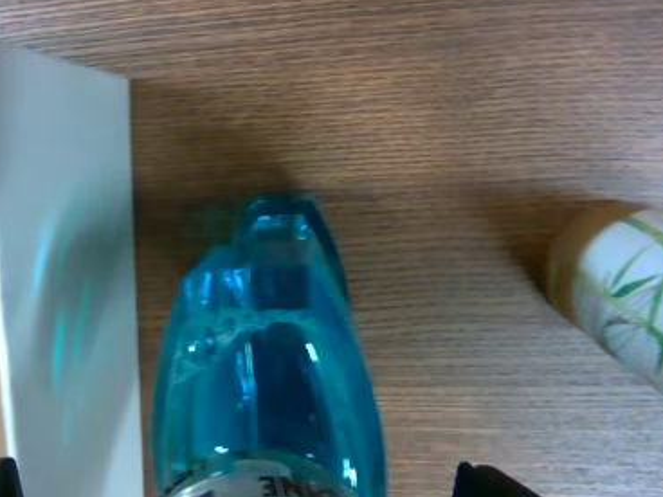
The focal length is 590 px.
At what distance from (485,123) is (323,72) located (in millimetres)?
58

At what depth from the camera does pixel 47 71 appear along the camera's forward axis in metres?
0.132

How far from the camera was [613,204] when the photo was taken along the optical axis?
0.214 metres

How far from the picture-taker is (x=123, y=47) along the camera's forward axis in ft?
0.657

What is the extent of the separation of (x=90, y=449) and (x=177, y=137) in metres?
0.110

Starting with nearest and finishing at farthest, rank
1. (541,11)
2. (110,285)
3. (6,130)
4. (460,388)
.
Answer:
1. (6,130)
2. (110,285)
3. (541,11)
4. (460,388)

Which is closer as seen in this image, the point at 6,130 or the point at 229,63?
the point at 6,130

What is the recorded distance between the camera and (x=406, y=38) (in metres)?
0.205

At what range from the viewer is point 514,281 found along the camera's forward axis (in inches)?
8.75

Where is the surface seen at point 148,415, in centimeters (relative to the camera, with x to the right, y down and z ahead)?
(-7.4, 6.8, 22.7)

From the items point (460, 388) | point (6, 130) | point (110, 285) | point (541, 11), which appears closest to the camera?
point (6, 130)

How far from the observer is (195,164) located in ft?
0.686

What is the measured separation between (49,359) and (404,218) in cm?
13.0

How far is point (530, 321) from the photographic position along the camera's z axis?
22.5 centimetres

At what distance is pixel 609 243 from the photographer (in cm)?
18.4

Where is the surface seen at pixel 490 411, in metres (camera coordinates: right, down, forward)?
(0.060, 0.063, 0.232)

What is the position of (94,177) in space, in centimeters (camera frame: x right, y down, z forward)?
(-7.0, -2.1, 16.6)

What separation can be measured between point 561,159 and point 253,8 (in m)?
0.118

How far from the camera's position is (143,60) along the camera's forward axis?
20.2cm

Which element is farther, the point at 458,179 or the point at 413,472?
the point at 413,472

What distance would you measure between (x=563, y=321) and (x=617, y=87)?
83 mm

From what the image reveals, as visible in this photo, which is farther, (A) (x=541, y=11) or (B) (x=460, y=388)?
(B) (x=460, y=388)

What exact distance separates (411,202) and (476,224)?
0.080ft
